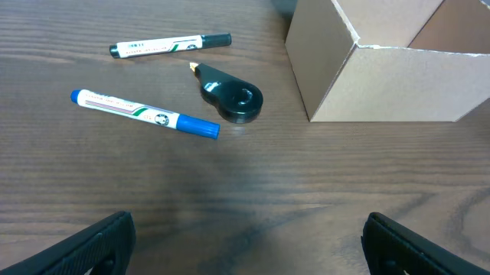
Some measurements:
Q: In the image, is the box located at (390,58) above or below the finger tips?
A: above
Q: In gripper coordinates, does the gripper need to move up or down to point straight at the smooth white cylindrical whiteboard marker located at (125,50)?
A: up
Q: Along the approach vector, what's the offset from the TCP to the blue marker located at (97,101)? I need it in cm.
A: 14.5 cm
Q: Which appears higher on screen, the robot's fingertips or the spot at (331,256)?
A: the robot's fingertips
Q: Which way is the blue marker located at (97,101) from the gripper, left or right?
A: left
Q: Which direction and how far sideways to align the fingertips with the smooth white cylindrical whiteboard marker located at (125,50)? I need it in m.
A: 0.132 m to the left
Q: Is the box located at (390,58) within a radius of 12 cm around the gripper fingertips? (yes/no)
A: no
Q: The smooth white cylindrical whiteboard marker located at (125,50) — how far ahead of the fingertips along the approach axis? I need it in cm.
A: 21.2 cm
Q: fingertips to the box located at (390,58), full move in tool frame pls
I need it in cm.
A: 11.5 cm to the right / 4.3 cm up / 13.4 cm forward
